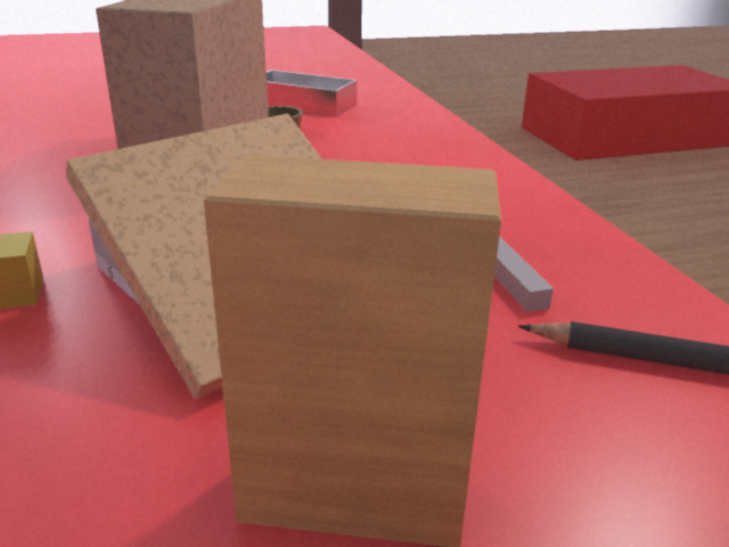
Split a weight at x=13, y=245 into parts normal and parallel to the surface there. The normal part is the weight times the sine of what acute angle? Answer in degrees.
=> 90
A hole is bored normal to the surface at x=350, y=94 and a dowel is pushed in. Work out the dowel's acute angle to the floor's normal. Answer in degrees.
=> 90
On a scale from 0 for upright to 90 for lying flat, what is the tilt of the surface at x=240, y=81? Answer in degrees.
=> 0
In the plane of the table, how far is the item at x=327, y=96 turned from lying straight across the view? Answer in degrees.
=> 23
